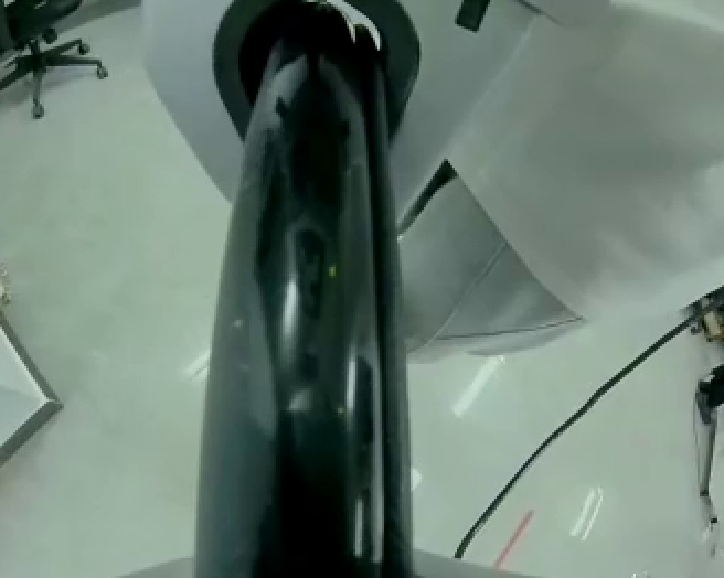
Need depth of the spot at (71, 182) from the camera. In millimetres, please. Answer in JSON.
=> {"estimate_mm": 1063}
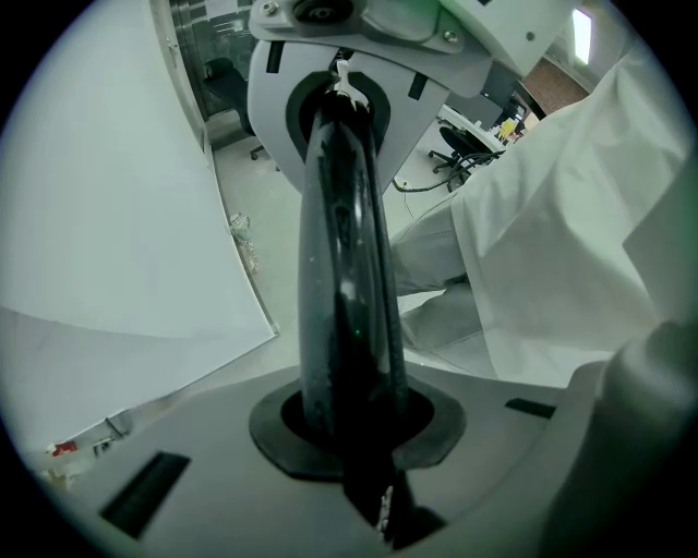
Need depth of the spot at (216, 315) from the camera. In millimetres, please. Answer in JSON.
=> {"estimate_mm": 791}
